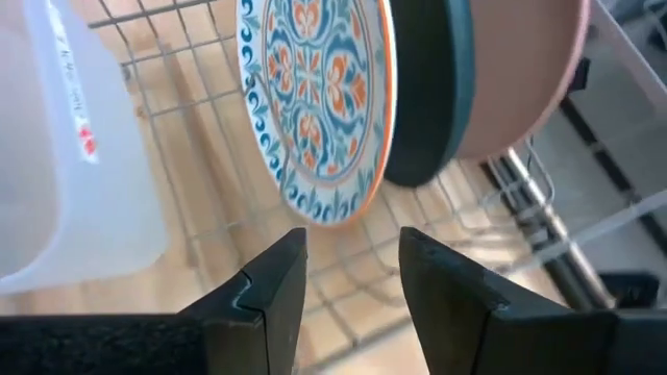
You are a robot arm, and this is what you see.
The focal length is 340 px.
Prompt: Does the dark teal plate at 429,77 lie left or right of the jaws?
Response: Right

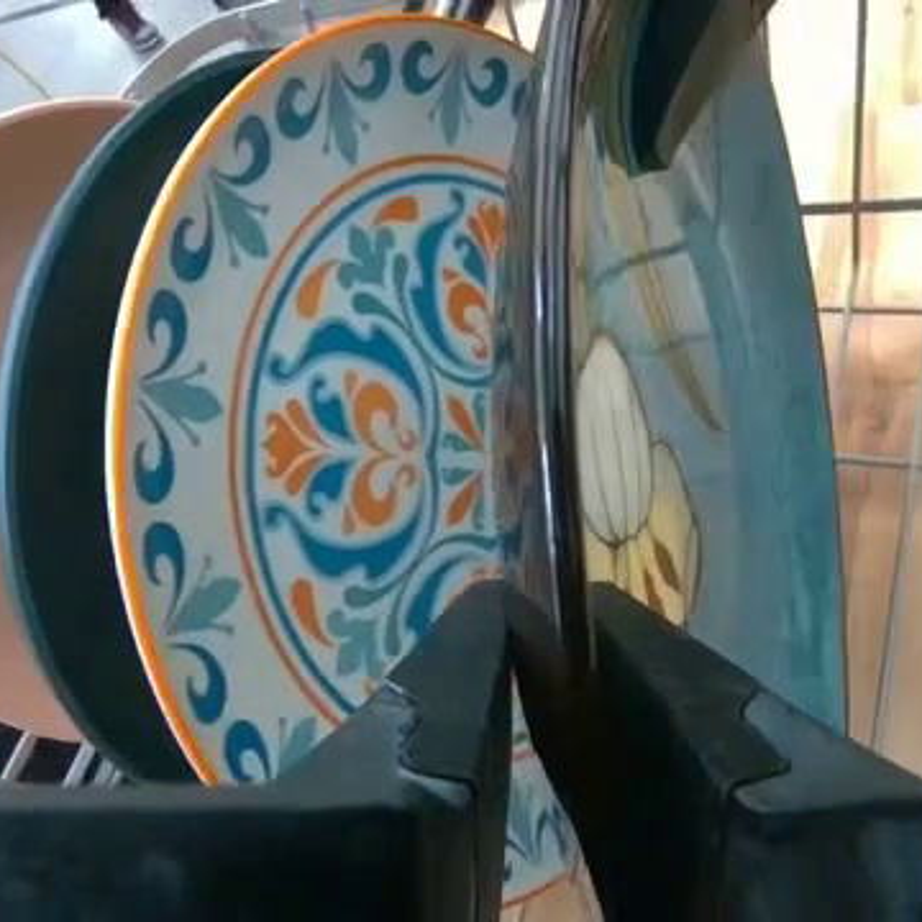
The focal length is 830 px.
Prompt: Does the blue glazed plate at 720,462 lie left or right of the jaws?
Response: Right

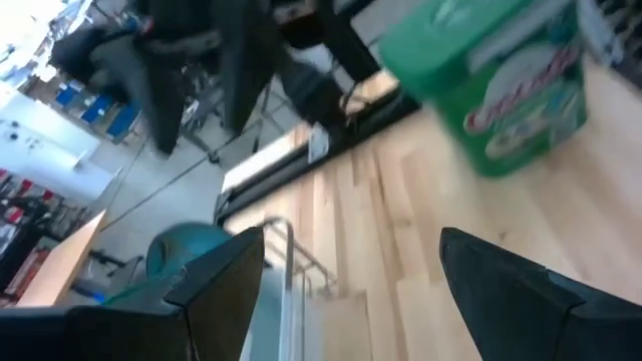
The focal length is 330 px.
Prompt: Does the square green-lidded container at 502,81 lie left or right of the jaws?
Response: Right

